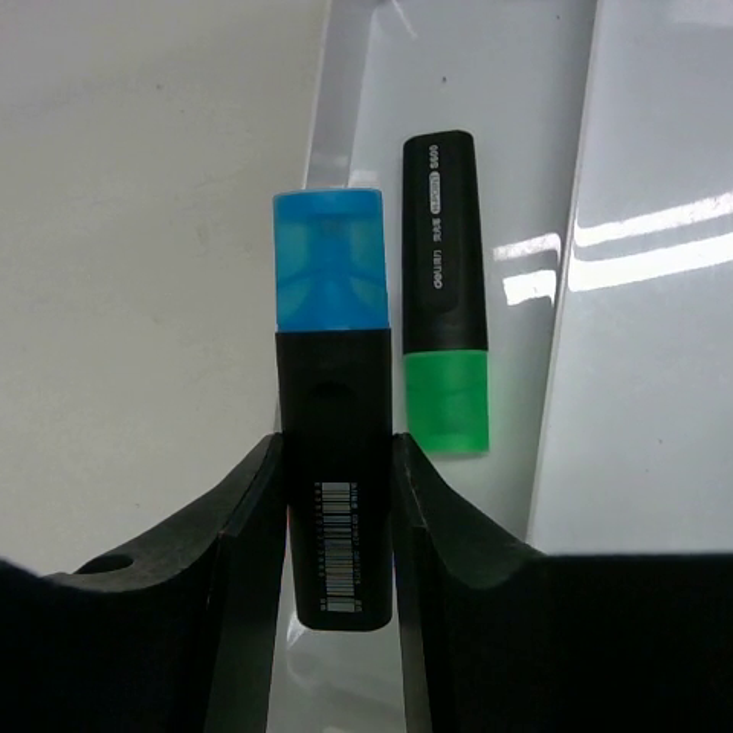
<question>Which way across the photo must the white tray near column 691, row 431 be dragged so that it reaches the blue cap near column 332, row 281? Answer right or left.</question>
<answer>Left</answer>
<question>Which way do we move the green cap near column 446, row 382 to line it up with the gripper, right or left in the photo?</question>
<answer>Left</answer>
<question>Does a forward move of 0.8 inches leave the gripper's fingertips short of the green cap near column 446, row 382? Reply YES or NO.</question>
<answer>YES</answer>
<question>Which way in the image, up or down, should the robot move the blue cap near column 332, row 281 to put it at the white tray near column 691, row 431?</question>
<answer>Down</answer>
